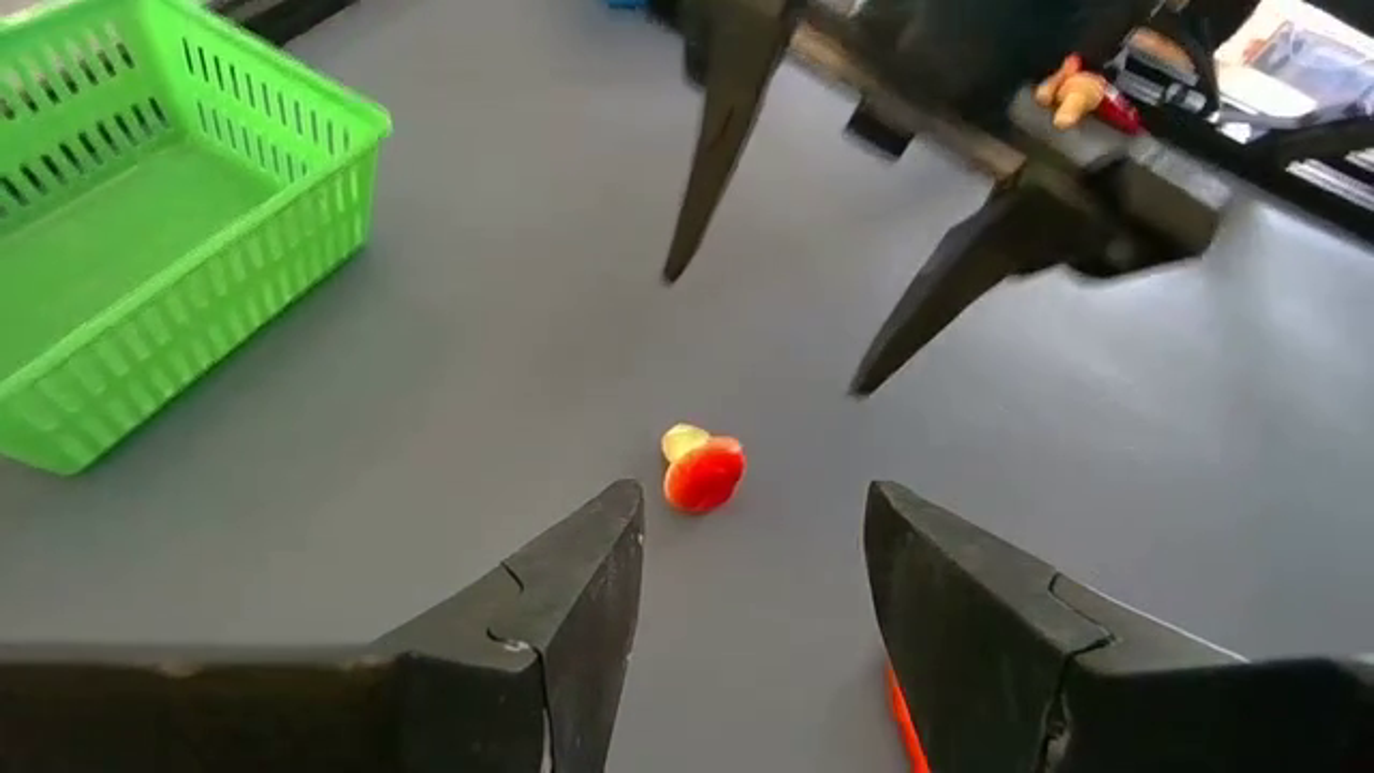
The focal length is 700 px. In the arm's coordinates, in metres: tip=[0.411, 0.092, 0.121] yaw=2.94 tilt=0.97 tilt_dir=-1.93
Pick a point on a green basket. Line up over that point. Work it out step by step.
Green basket: pixel (187, 151)
Going straight down, the gripper lands at: (637, 686)
Error right in the picture ≈ -0.192 m
Error up in the picture ≈ 0.188 m
Picture right, in the arm's axes = (cos(yaw), sin(yaw)) = (cos(2.94), sin(2.94)) = (-0.980, 0.200)
Picture up, in the arm's axes = (-sin(yaw), cos(yaw)) = (-0.200, -0.980)
Move = error right · picture right + error up · picture up = -0.192 · (-0.980, 0.200) + 0.188 · (-0.200, -0.980) = (0.151, -0.223) m
New position = tip + move = (0.411, 0.092) + (0.151, -0.223) = (0.562, -0.131) m
Length of the move = √(0.151² + (-0.223)²) = 0.269 m
Already lined up (within 0.02 m)? 0.269 ≥ 0.02, so no
